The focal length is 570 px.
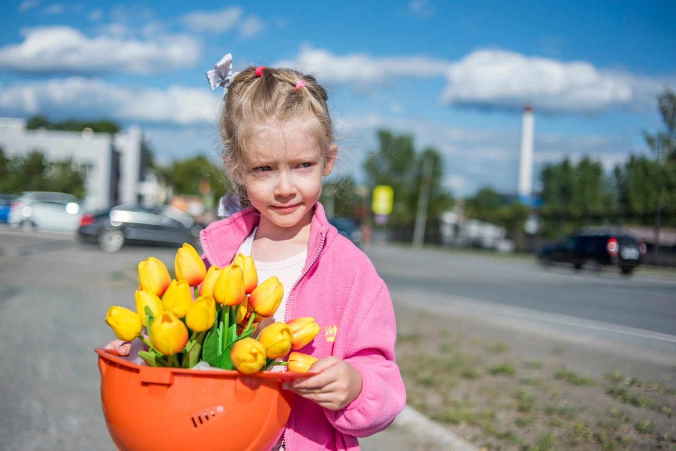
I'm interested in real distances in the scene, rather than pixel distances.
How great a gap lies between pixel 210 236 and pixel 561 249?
20.1m

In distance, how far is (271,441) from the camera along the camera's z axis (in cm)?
123

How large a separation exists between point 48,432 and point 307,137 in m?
2.68

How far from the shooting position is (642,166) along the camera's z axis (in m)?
10.4

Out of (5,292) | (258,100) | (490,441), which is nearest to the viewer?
(258,100)

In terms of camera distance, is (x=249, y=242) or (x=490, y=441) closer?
(x=249, y=242)

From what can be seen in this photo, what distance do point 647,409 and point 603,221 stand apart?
73.9 feet

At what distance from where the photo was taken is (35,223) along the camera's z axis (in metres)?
20.5

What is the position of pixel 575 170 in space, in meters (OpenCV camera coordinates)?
(14.51, -3.37, 34.78)

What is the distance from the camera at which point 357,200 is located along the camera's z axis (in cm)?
6694

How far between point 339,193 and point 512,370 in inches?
123

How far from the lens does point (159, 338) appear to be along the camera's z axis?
1047 mm

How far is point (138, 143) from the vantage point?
52.0 metres

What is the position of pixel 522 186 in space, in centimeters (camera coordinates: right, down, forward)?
(2285, -482, 7081)

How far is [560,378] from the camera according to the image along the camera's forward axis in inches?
173

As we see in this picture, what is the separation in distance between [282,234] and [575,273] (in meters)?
17.9

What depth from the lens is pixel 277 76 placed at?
1.66m

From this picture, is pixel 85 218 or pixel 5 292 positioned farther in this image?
pixel 85 218

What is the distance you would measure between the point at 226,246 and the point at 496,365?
3.70 metres

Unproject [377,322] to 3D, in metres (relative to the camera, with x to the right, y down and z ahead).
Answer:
(0.10, 0.25, 1.46)

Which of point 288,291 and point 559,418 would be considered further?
point 559,418

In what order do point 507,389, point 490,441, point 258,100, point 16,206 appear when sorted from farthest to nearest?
point 16,206
point 507,389
point 490,441
point 258,100

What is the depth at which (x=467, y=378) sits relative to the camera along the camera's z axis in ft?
15.1
